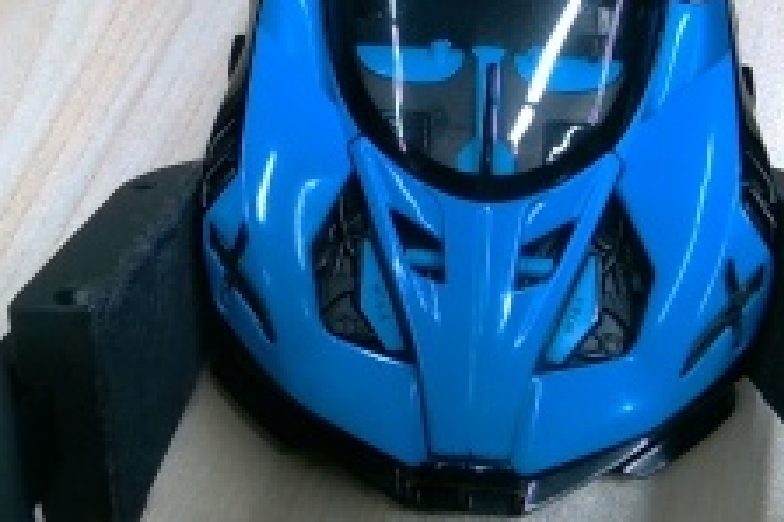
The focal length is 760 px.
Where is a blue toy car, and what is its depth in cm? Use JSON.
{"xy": [488, 190], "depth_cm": 8.0}
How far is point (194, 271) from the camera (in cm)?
8.4
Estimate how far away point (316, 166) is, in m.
0.08
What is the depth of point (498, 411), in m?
0.07
